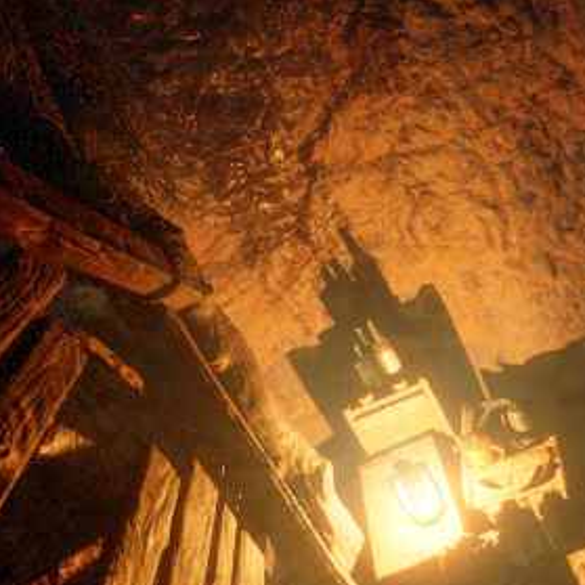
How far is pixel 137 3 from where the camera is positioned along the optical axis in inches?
180

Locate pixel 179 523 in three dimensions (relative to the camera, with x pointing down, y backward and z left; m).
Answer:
(0.97, -2.92, 0.47)

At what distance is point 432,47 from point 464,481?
115 inches

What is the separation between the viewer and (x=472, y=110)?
15.2 ft

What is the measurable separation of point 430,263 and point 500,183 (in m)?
0.84

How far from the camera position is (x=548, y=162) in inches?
190

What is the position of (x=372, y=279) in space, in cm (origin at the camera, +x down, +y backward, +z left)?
(-11, -552, -67)

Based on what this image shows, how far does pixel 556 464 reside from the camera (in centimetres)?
413

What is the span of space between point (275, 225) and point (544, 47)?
7.63 feet

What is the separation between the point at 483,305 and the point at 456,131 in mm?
1457

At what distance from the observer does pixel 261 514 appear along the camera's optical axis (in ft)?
12.0

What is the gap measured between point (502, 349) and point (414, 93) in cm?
219

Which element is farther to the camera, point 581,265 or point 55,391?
point 581,265

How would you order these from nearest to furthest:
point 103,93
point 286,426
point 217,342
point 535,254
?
point 103,93 < point 217,342 < point 286,426 < point 535,254

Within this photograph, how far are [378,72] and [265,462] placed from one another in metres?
2.73

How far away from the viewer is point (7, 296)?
8.11ft

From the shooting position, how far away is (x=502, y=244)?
16.3ft

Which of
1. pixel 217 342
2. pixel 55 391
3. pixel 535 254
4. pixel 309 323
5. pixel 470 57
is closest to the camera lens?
pixel 55 391

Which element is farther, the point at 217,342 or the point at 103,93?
the point at 217,342

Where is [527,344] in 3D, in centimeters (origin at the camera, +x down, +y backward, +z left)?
(41, -521, -186)

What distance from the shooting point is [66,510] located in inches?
111

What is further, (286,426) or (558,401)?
(558,401)

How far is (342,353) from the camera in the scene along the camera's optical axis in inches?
228
